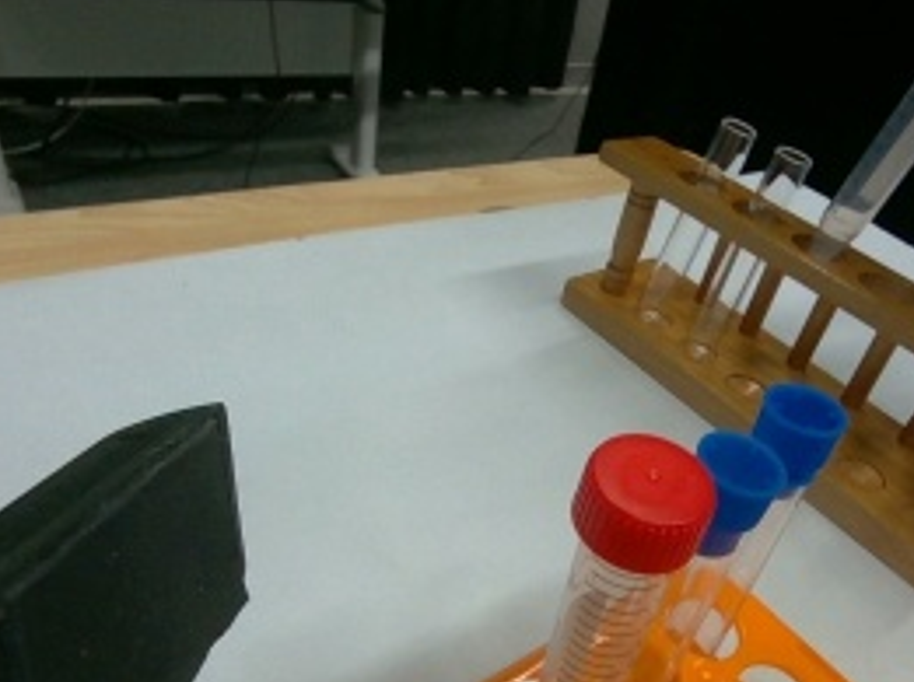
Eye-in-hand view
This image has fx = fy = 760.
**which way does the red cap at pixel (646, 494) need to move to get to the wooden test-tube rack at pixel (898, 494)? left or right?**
right

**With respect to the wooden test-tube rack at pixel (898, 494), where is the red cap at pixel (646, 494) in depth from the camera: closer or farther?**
closer

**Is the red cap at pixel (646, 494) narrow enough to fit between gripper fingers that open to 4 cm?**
yes

